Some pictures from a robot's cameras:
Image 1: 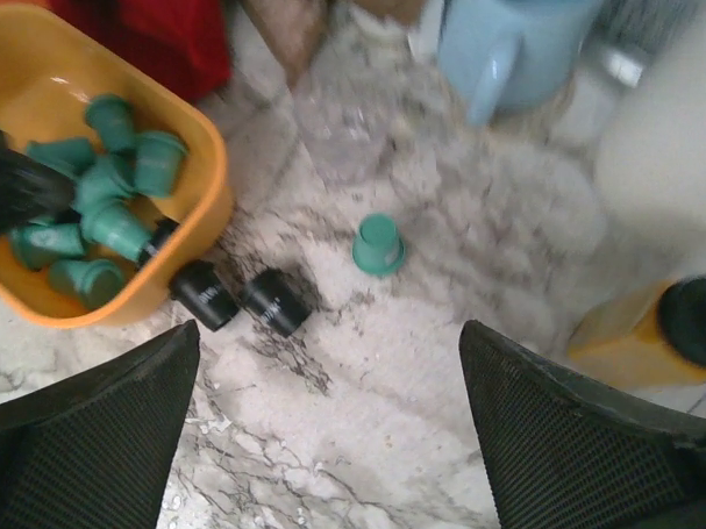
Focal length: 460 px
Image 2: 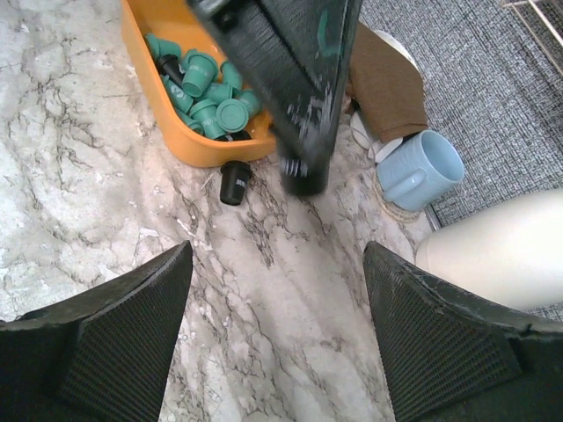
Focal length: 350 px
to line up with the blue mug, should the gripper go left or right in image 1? right
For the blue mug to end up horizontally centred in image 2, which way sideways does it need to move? left
